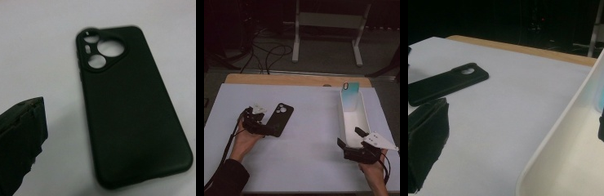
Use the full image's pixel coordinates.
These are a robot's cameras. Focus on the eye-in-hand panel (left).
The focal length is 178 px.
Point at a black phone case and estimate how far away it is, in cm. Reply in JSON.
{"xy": [130, 106], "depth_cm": 15.6}
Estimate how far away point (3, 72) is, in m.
0.179
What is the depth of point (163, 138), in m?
0.144
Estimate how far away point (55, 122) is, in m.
0.156
